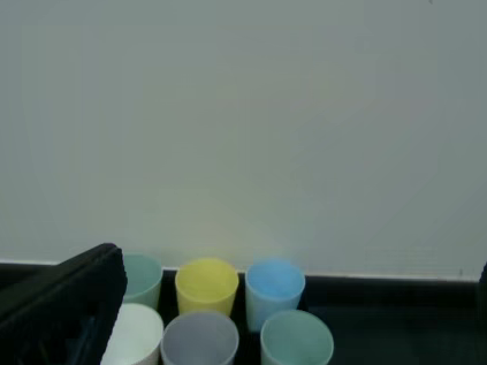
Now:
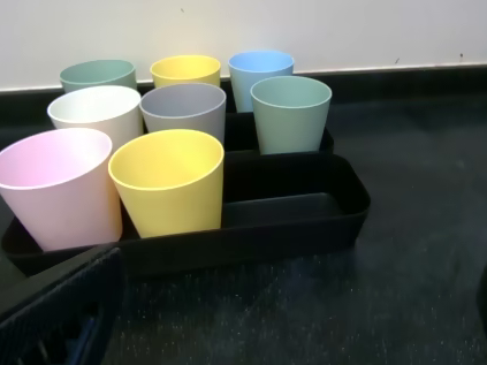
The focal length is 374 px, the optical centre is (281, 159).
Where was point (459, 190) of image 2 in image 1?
out of view
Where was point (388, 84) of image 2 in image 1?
[390, 293]
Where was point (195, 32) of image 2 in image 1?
[219, 239]
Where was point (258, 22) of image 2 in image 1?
[277, 236]
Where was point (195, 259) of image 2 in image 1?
out of view
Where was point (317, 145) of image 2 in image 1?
out of view
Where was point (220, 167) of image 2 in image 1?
out of view
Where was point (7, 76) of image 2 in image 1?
[45, 255]
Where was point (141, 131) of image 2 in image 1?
out of view
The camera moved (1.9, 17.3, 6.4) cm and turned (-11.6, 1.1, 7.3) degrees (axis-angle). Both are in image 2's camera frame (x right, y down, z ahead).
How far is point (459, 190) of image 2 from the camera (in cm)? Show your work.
Same point in image 1: out of view, so can't triangulate
Depth by eye ≈ 36.9 cm
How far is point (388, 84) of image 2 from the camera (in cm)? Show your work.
Same point in image 1: (390, 293)
Lens distortion: small
With the camera's turn undone = (390, 293) rotated by (11.6, -1.1, -7.3) degrees = (388, 199)
Shift in y = 199 − 84 = 115 px
Pixels from centre = 199 − 159 = 40 px
Depth = (focal length × move down − pixels from centre × move ahead) / shift = (374 × 17.3 − 40 × 6.4) / 115 = (6470.2 − 256) / 115 = 6214.2 / 115 = 54.0 cm
